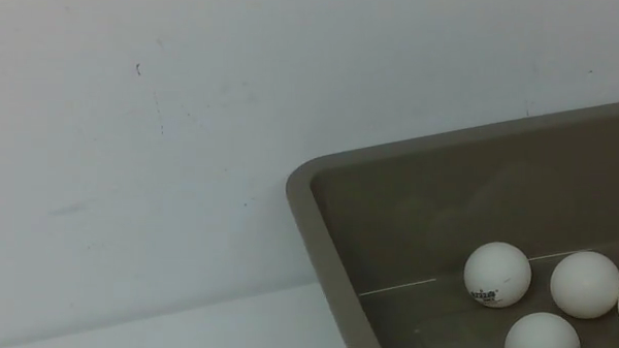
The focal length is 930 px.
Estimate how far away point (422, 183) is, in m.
0.552
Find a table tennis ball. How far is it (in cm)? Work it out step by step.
Pixel: (498, 273)
Edges: (469, 256), (524, 293)
Span in pixels = √((524 - 469)² + (293 - 256)²) = 66 px
Physical span ≈ 3.9 cm
Depth = focal length × physical span / span in pixels = 930 × 3.9 / 66 = 55.0 cm
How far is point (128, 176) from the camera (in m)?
0.527
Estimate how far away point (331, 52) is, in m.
0.512
